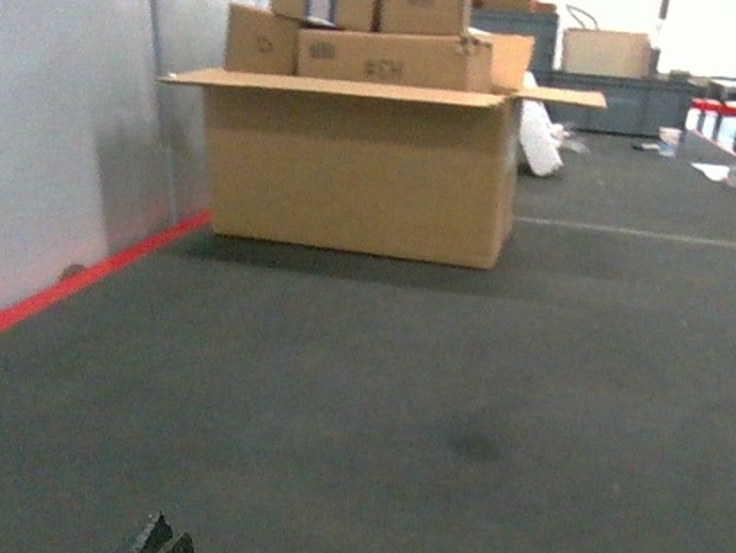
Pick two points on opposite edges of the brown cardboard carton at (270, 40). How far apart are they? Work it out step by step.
Actual span ≈ 10.7 cm
Edges: (228, 37), (296, 42)
Span in pixels = √((296 − 228)² + (42 − 37)²) = 68 px
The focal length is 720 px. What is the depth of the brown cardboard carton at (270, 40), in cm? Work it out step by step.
Depth = focal length × actual span ÷ span in pixels = 720 × 10.7 ÷ 68 = 113.3 cm
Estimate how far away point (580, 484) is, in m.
0.59
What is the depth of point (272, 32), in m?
1.07
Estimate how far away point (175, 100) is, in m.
1.19
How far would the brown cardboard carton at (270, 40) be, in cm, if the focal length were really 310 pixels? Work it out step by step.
Depth = focal length × actual span ÷ span in pixels = 310 × 10.7 ÷ 68 = 48.8 cm
